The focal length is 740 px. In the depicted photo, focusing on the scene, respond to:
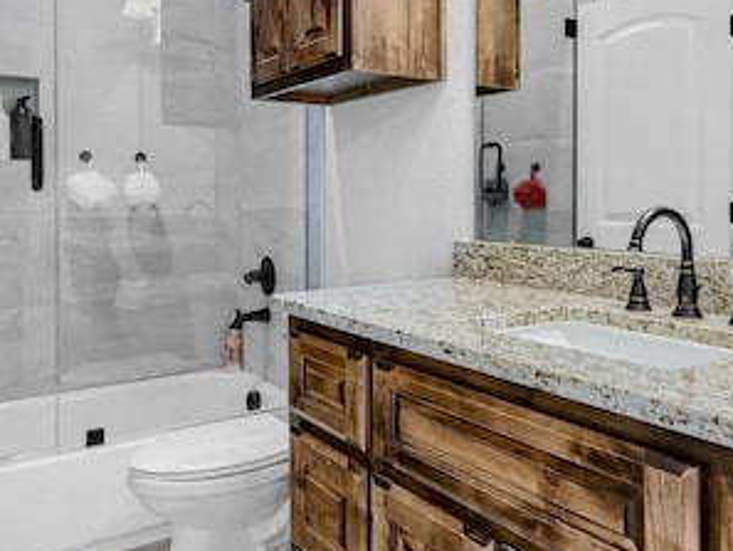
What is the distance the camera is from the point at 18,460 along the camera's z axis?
2.45m

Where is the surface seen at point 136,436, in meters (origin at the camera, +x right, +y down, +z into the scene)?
(-0.83, 0.57, 2.79)

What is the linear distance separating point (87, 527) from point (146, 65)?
5.66ft

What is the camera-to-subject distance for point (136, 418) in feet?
9.89

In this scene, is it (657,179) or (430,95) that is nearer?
(657,179)

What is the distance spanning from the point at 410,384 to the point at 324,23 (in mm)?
966

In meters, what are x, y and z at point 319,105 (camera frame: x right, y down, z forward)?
(-0.16, -0.58, 2.45)

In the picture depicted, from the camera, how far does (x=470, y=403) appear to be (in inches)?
45.5

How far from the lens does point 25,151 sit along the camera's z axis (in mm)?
2806

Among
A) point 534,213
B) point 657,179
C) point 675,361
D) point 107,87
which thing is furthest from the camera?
point 107,87

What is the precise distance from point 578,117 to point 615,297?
43cm

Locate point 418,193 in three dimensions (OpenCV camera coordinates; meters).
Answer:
(0.15, -0.24, 2.10)

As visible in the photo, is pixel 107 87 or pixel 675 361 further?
pixel 107 87

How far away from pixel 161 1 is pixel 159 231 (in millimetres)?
943

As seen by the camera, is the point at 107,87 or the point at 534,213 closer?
the point at 534,213

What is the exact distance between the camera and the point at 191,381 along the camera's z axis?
10.3ft

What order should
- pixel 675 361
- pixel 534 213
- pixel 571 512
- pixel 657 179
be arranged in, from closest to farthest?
pixel 571 512 < pixel 675 361 < pixel 657 179 < pixel 534 213

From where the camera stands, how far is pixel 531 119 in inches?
71.4

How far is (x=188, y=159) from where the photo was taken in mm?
3103

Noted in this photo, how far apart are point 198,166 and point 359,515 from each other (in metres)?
2.03

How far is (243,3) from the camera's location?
9.96 ft

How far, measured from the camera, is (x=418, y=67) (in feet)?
6.17

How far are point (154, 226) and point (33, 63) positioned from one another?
0.77 meters
